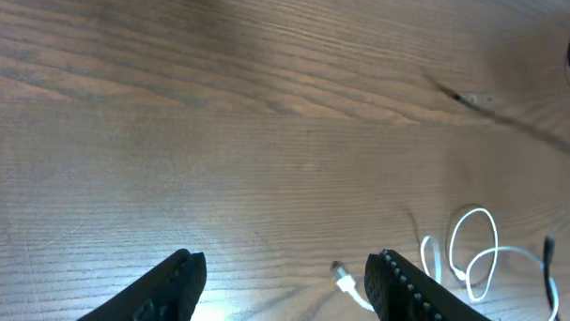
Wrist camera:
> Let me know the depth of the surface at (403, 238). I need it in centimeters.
37.6 centimeters
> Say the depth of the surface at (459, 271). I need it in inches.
16.3 inches
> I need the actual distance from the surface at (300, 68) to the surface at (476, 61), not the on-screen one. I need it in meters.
0.290 meters
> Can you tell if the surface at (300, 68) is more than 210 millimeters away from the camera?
yes
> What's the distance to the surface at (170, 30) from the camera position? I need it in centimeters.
27.3 centimeters
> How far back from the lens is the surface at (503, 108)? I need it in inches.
18.2 inches
